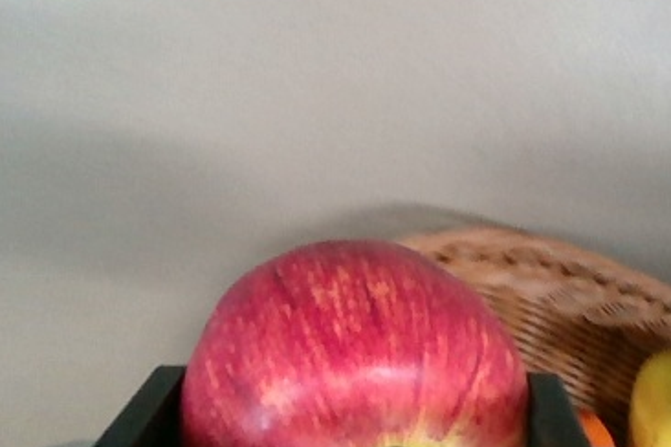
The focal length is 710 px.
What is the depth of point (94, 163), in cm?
35.5
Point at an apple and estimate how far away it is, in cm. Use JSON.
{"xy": [352, 400], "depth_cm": 11.7}
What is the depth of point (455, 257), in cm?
30.7
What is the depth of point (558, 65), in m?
0.357
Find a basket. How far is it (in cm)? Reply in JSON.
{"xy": [585, 317], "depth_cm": 36.4}
